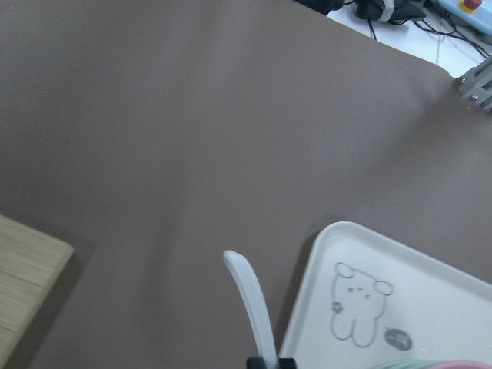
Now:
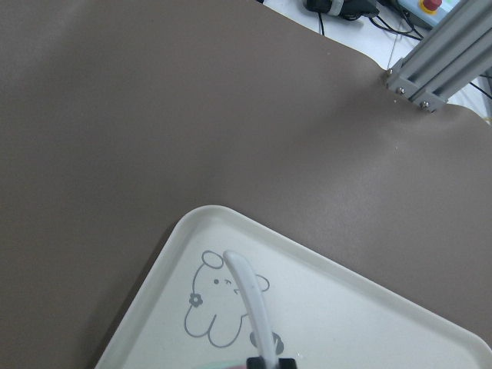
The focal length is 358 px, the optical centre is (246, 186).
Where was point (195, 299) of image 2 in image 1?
[336, 306]
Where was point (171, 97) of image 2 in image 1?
[280, 120]
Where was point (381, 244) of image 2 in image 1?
[476, 244]
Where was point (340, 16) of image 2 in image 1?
[389, 22]
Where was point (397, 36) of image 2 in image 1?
[440, 37]
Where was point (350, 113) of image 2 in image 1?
[431, 123]
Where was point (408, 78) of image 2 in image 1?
[482, 87]
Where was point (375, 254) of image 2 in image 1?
[473, 254]
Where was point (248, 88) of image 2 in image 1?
[343, 106]
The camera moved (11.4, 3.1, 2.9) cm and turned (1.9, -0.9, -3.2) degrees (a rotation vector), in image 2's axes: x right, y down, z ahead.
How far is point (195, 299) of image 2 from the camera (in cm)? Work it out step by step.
In image 1: (336, 306)
Lens distortion: small
With the camera's turn undone = (336, 306) rotated by (-1.9, 0.9, 3.2) degrees = (336, 325)
Shift in x = 336 − 195 = 141 px
Pixels from centre = 336 − 246 = 90 px
Depth = (focal length × move right − pixels from centre × move ahead) / shift = (358 × 11.4 − 90 × 2.9) / 141 = (4081.2 − 261) / 141 = 3820.2 / 141 = 27.1 cm
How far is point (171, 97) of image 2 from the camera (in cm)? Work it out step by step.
In image 1: (280, 120)
Lens distortion: small
With the camera's turn undone = (280, 120) rotated by (-1.9, 0.9, 3.2) degrees = (289, 134)
Shift in x = 289 − 171 = 118 px
Pixels from centre = 289 − 246 = 43 px
Depth = (focal length × move right − pixels from centre × move ahead) / shift = (358 × 11.4 − 43 × 2.9) / 118 = (4081.2 − 124.7) / 118 = 3956.5 / 118 = 33.5 cm
